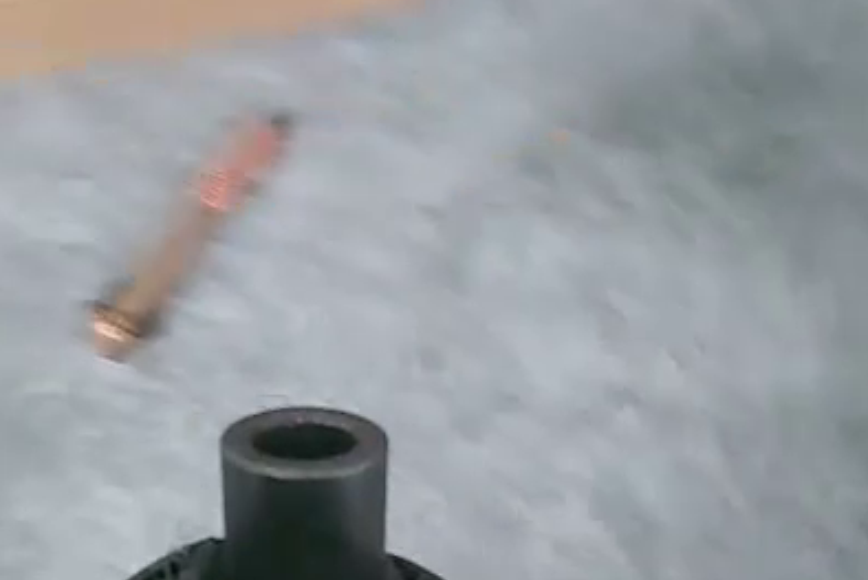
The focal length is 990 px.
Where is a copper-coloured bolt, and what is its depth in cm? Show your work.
Position in the image: (190, 237)
Endpoints: (97, 347), (287, 117)
Size in pixels = √((287 - 97)² + (347 - 117)²) = 298 px
Physical size ≈ 7.8 cm
Distance from the camera = focal length · physical size / size in pixels = 990 · 7.8 / 298 = 25.9 cm
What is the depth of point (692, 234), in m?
0.260
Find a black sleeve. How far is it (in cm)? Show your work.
Position in the image: (302, 525)
Endpoints: (223, 576), (386, 573)
Size in pixels = √((386 - 223)² + (576 - 573)²) = 163 px
Physical size ≈ 2.0 cm
Distance from the camera = focal length · physical size / size in pixels = 990 · 2.0 / 163 = 12.1 cm
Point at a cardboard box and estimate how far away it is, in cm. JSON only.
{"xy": [12, 5], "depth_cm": 21.1}
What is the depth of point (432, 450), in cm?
27.0
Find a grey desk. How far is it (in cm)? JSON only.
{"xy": [785, 327], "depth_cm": 26.1}
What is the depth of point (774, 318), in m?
0.261
